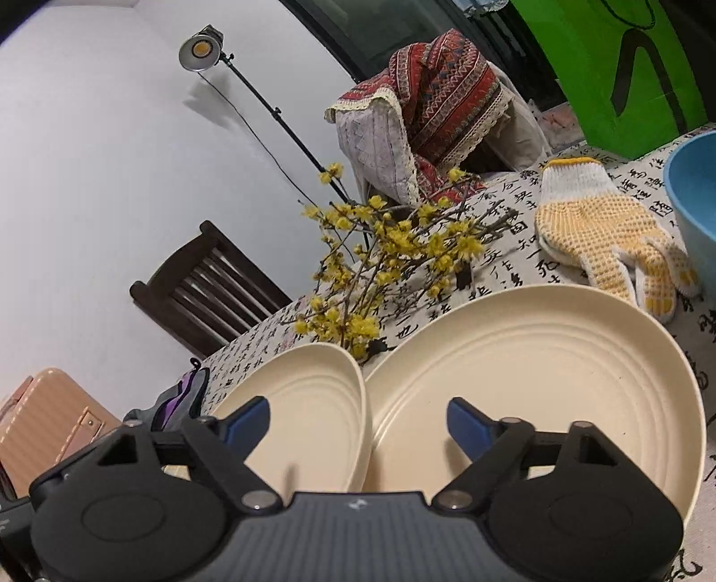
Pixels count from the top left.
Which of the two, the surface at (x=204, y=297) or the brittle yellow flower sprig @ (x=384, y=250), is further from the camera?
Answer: The surface at (x=204, y=297)
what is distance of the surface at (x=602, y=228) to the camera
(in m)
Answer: 0.183 metres
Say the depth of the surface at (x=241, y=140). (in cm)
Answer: 142.4 centimetres
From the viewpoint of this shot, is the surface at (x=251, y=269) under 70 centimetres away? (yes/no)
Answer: No
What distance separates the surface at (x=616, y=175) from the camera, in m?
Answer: 0.233 metres
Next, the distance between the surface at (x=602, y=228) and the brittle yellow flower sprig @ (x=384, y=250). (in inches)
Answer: 7.5 inches
